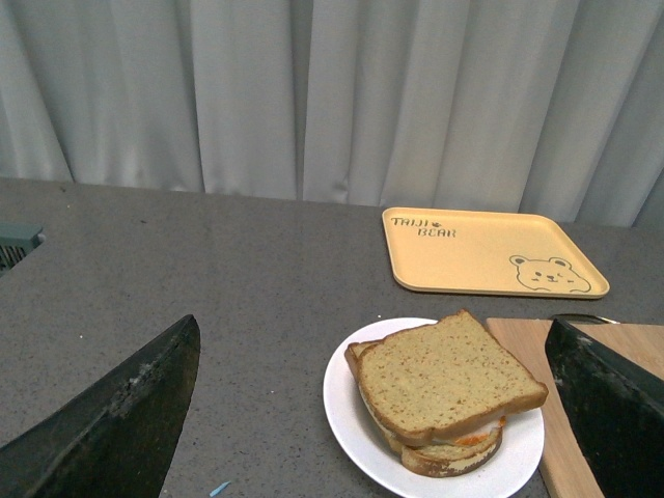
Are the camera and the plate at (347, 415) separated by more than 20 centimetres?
Yes
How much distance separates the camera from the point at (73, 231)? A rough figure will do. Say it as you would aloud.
Sixty-four centimetres
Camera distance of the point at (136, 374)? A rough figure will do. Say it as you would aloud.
Eight centimetres
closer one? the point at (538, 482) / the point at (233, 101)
The point at (538, 482)
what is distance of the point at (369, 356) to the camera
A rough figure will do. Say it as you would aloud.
Thirty-eight centimetres
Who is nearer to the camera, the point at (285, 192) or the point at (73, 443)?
The point at (73, 443)
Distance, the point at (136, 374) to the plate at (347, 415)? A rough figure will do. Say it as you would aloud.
Thirty-one centimetres
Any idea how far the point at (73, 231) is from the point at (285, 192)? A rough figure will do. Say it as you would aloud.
Thirty-five centimetres
